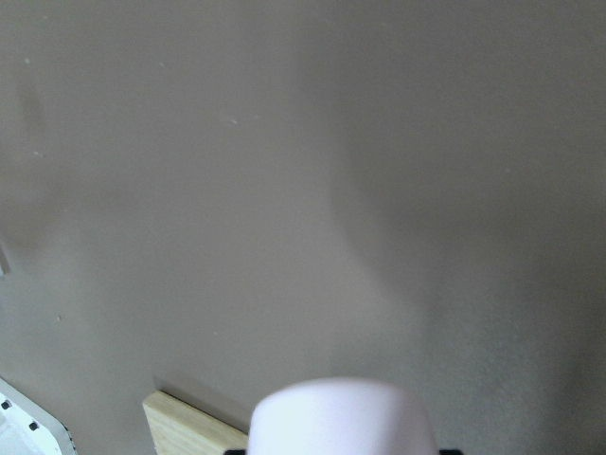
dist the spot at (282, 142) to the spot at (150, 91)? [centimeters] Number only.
8.4
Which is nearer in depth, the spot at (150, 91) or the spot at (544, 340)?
spot at (544, 340)
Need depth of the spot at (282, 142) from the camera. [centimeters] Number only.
20.4
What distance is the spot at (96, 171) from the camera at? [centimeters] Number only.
28.7
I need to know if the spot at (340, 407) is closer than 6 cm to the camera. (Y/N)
N.
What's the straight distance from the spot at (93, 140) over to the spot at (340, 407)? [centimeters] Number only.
23.2
